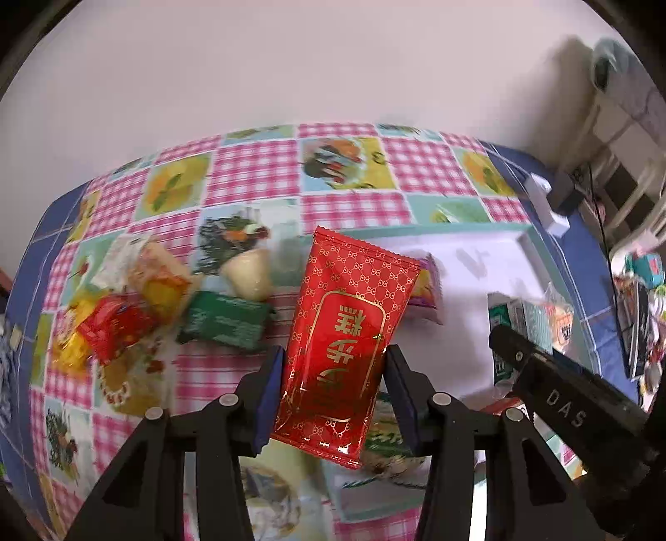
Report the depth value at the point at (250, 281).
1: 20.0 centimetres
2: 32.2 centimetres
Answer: 1
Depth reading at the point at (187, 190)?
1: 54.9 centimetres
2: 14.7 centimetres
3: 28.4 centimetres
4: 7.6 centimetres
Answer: 3
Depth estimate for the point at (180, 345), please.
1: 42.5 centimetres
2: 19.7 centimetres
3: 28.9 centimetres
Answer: 2
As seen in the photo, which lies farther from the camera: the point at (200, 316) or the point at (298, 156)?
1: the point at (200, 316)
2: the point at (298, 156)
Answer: 2
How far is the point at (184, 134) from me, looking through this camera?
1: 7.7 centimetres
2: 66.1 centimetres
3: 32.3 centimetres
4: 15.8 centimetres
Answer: 3
